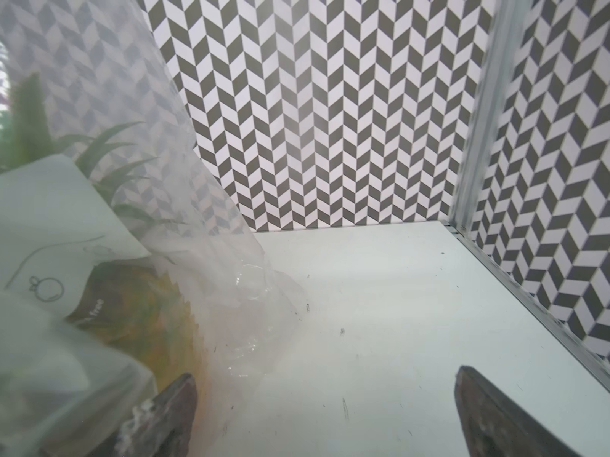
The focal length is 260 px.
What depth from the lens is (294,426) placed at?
19.0cm

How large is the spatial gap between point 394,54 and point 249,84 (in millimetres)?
230

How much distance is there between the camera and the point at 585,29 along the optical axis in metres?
0.284

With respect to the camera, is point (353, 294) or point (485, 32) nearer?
point (353, 294)

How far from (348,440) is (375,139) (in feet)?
1.346

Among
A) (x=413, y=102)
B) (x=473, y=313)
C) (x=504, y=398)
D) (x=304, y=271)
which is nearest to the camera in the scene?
(x=504, y=398)

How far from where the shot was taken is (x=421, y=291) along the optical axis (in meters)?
0.332

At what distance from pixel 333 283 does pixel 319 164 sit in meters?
0.215

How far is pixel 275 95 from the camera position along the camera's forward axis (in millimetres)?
420

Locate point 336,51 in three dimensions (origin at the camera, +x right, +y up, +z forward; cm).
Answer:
(4.9, 25.3, 40.0)

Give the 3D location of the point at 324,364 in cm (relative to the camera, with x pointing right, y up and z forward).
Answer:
(1.8, -11.9, 23.7)

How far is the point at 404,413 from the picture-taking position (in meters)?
0.198

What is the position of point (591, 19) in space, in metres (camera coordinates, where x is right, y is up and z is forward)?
(0.300, 0.206, 0.277)

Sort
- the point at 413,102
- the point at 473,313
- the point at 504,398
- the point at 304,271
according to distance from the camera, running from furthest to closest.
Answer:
the point at 413,102 > the point at 304,271 > the point at 473,313 > the point at 504,398

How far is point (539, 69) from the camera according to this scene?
1.099 feet

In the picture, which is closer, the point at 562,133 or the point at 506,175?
the point at 562,133

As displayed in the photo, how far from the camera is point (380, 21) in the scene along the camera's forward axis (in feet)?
1.272

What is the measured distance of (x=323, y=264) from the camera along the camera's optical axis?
1.272ft

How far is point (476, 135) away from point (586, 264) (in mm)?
227

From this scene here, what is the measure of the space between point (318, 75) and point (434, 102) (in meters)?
0.200

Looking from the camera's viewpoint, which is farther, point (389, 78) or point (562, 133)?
point (389, 78)

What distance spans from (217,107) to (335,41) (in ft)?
0.673

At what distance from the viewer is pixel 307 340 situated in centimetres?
26.4
